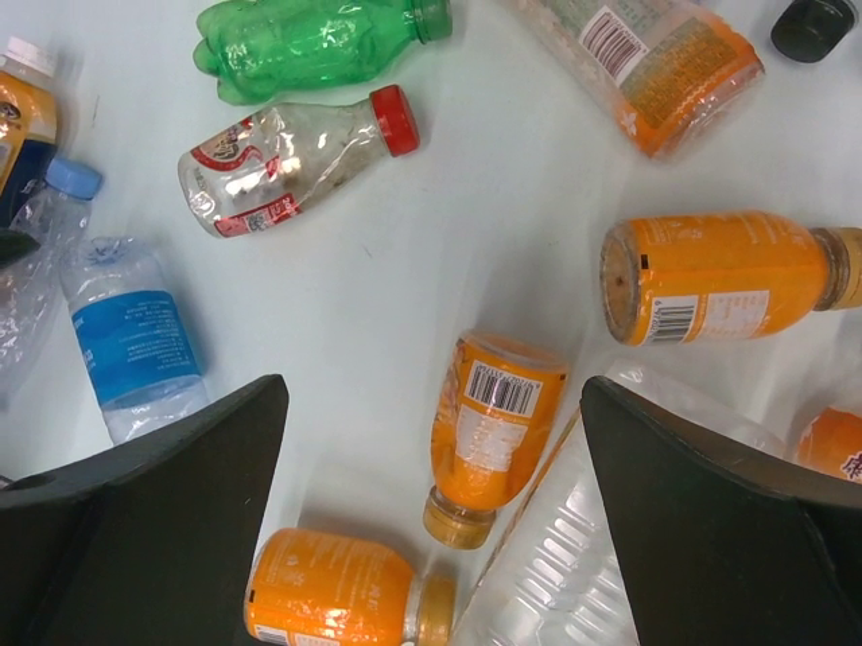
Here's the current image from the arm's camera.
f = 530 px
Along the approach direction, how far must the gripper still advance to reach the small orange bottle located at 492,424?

approx. 47 millimeters

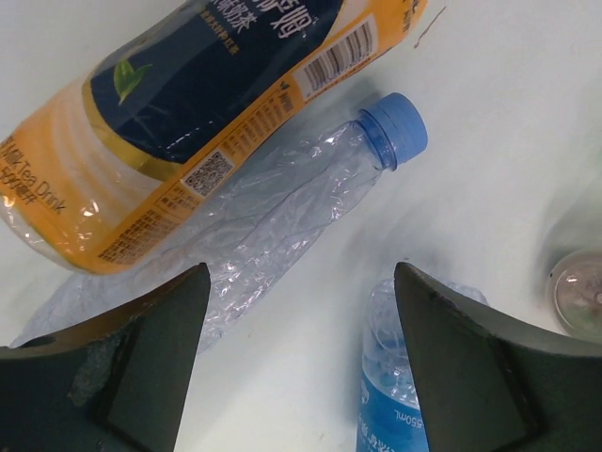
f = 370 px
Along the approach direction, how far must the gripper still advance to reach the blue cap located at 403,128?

approx. 57 millimeters

